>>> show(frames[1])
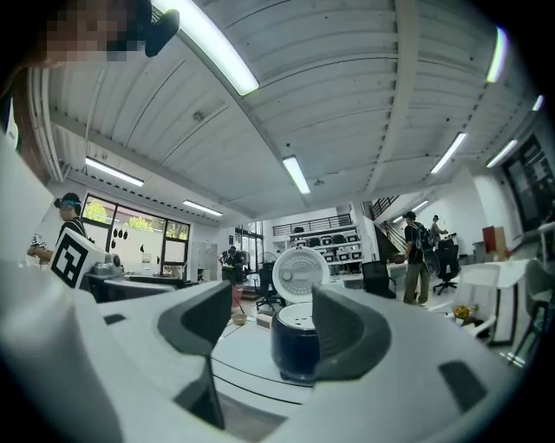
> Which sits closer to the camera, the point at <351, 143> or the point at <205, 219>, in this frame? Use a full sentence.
In this photo, of the point at <351, 143> and the point at <205, 219>, the one closer to the camera is the point at <351, 143>.
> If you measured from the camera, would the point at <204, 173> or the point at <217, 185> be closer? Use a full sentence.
Out of the point at <204, 173> and the point at <217, 185>, closest to the camera is the point at <204, 173>.
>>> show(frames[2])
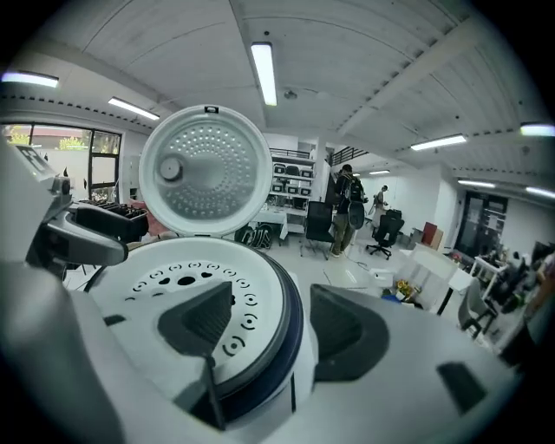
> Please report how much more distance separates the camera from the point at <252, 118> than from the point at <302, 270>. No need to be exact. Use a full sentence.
Taking the point at <302, 270> as the reference, the point at <252, 118> is farther away by 0.8 m.
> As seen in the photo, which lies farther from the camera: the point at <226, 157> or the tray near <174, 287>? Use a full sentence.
Comparing how far the point at <226, 157> and the tray near <174, 287> are from the camera, the farther is the point at <226, 157>.
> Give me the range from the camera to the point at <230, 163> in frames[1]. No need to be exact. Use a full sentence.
Seen from the camera, the point at <230, 163> in frames[1] lies at a depth of 2.2 m.
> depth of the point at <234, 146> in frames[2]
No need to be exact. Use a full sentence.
In camera coordinates, the point at <234, 146> in frames[2] has a depth of 0.2 m.
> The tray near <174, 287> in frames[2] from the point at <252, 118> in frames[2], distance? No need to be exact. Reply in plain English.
Straight-line distance, the tray near <174, 287> in frames[2] to the point at <252, 118> in frames[2]: 3.7 m.
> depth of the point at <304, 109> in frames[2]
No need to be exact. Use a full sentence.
The camera's distance to the point at <304, 109> in frames[2] comes out to 2.2 m.
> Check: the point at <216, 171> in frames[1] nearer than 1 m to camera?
nope
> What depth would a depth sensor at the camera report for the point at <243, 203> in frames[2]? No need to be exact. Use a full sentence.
Measured from the camera, the point at <243, 203> in frames[2] is 0.3 m away.
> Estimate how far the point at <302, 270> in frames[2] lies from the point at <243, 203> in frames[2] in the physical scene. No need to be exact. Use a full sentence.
Measured point to point, the point at <243, 203> in frames[2] and the point at <302, 270> in frames[2] are 1.9 m apart.
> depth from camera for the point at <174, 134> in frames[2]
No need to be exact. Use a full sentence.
The distance from the camera to the point at <174, 134> in frames[2] is 0.2 m.
